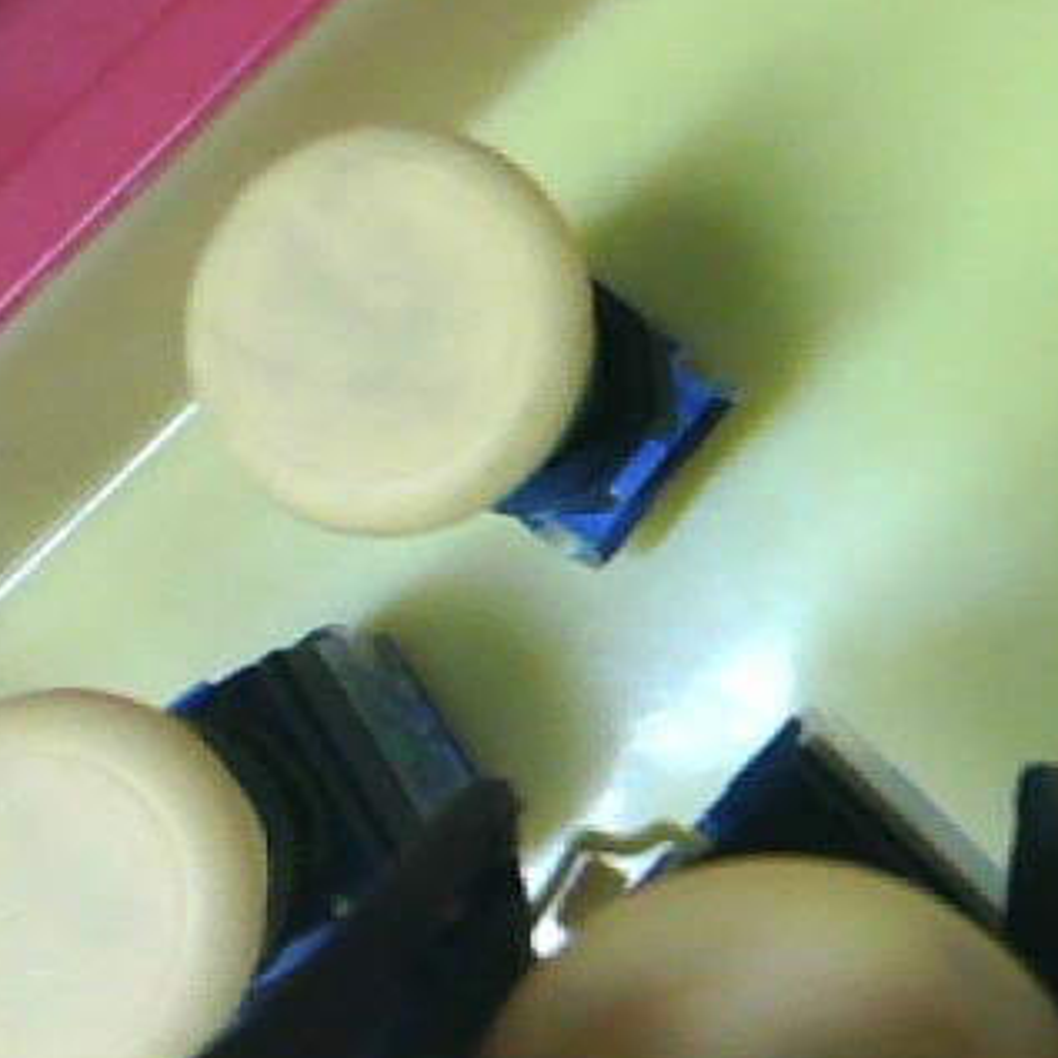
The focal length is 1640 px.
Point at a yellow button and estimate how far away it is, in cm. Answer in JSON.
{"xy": [392, 302], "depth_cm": 15.3}
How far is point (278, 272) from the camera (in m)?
0.154
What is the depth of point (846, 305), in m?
0.221
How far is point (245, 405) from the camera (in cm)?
15.4
